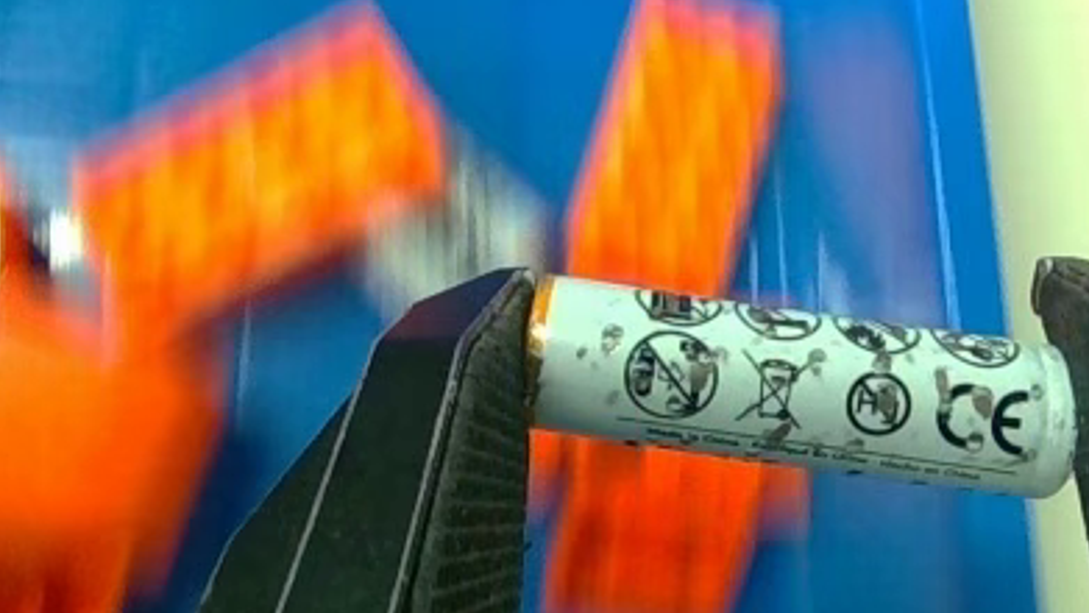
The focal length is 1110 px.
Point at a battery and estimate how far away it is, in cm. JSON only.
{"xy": [800, 388], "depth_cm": 9.1}
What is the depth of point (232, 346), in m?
0.185
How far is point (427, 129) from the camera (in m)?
0.195
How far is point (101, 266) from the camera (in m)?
0.177
